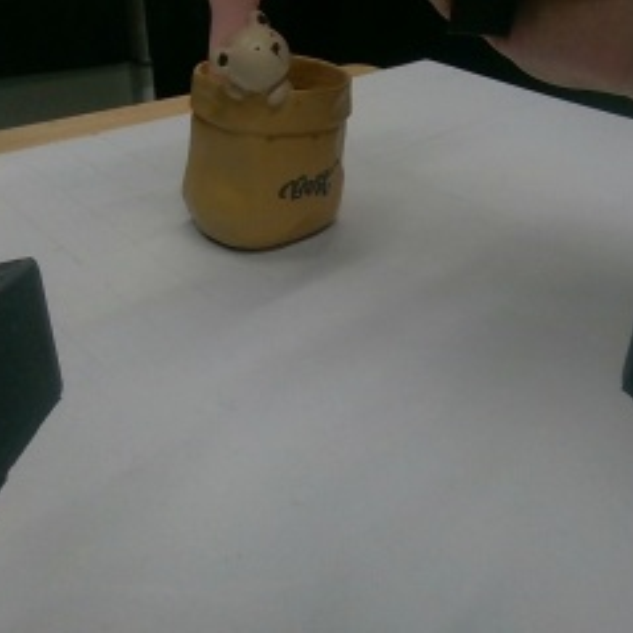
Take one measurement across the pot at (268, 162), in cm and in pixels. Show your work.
True size ~ 7.4 cm
Edge pixels: (190, 126), (343, 138)
Apparent size = sqrt((343 - 190)**2 + (138 - 126)**2) = 153 px
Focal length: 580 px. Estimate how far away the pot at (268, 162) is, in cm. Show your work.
Depth = focal length * true size / apparent size = 580 * 7.4 / 153 = 28.1 cm
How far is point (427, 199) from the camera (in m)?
0.356
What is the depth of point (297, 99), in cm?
25.5
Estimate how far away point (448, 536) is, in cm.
16.9
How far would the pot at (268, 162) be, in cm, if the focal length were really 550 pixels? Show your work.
Depth = focal length * true size / apparent size = 550 * 7.4 / 153 = 26.6 cm
